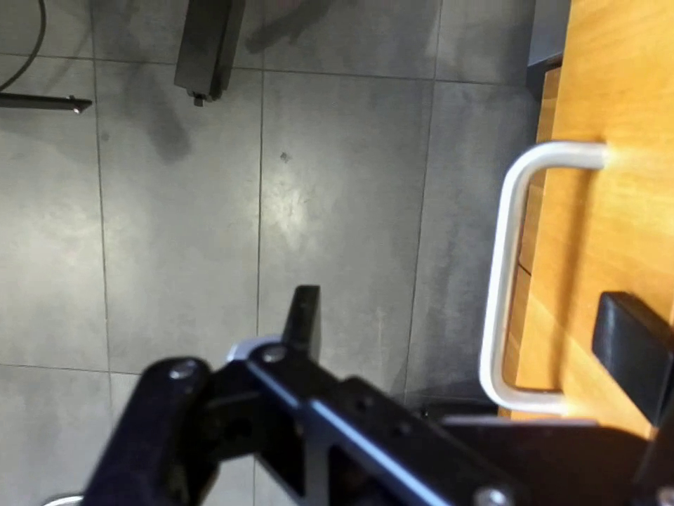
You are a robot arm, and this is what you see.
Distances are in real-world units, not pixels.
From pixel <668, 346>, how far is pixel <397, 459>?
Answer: Around 3.3 in.
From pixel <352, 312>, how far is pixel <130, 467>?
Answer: Around 36.6 in.
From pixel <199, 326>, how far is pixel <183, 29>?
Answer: Around 21.3 in.
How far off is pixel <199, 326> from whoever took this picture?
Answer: Around 40.9 in.
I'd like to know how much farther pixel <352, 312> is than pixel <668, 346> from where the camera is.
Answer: Around 34.8 in.
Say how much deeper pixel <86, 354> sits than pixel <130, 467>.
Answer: Around 38.4 in.
